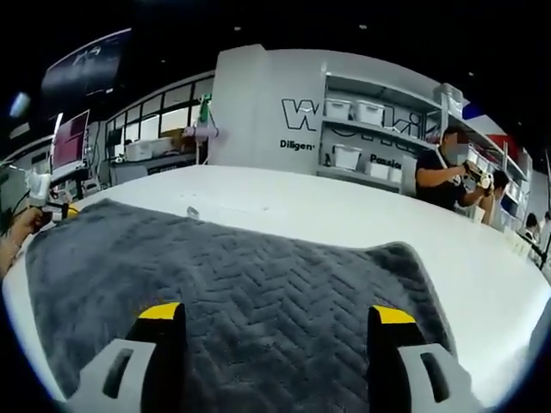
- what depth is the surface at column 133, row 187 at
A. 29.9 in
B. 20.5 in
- B.
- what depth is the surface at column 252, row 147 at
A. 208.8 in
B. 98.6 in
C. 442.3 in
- B.
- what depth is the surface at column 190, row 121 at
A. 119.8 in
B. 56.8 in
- A.
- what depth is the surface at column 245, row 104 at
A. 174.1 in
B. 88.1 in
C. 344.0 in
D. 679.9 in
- B.
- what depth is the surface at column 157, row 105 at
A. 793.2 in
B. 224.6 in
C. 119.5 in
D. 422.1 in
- C.
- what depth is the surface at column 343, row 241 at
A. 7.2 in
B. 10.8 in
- B.
